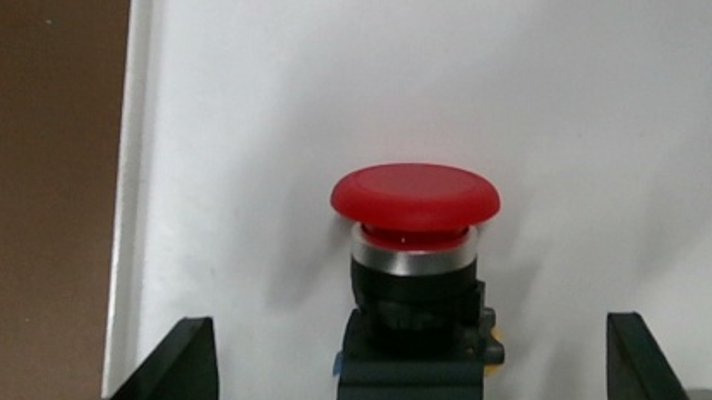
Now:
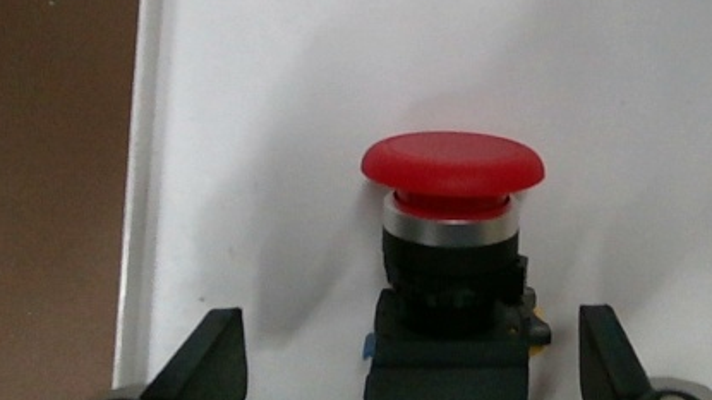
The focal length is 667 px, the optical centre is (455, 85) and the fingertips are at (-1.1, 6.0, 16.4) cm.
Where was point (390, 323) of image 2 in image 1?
[358, 342]
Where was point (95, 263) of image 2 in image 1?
[89, 271]
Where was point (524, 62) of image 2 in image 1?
[487, 97]
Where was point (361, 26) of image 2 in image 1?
[335, 63]
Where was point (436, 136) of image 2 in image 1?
[402, 169]
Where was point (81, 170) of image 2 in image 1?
[74, 183]
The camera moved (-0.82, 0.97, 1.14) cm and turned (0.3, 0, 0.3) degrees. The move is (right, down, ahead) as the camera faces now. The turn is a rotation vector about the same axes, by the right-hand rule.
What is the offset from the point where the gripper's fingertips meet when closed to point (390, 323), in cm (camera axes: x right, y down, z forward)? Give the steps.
In image 1: (358, 342)
Lens distortion: small
Without the rotation = (358, 342) rotated by (-0.3, 0, -0.3) degrees = (359, 347)
Shift in x = 359 − 390 = -31 px
Pixels from centre = 359 − 455 = -96 px
Depth = (focal length × move right − pixels from centre × move ahead) / shift = (667 × (-0.82) − (-96) × 1.14) / (-31) = (-546.94 − (-109.44)) / (-31) = -437.5 / (-31) = 14.1 cm
Right of the camera = (x − centre x) × depth / focal length = (390 − 455) × 14.1 / 667 = -1.4 cm
Down from the camera = (y − centre y) × depth / focal length = (323 − 85) × 14.1 / 667 = 5.0 cm
Offset = (right, down, depth) − fingertips = (-1.4, 5.0, 14.1) − (-1.1, 6.0, 16.4) = (-0.3, -1.0, -2.3) cm
Is that point where the fingertips would close? maybe
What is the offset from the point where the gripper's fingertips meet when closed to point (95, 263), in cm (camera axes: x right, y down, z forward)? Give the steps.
In image 1: (89, 271)
Lens distortion: small
Without the rotation = (89, 271) rotated by (-0.3, 0, -0.3) degrees = (89, 277)
Shift in y = 277 − 263 = 14 px
Pixels from centre = 277 − 85 = 192 px
Depth = (focal length × move down − pixels from centre × move ahead) / shift = (667 × 0.97 − 192 × 1.14) / 14 = (646.99 − 218.88) / 14 = 428.11 / 14 = 30.6 cm
Right of the camera ≈ -16.7 cm
Down from the camera ≈ 8.3 cm
Offset = (right, down, depth) − fingertips = (-16.7, 8.3, 30.6) − (-1.1, 6.0, 16.4) = (-15.6, 2.3, 14.2) cm
Is that point where the fingertips would close? no
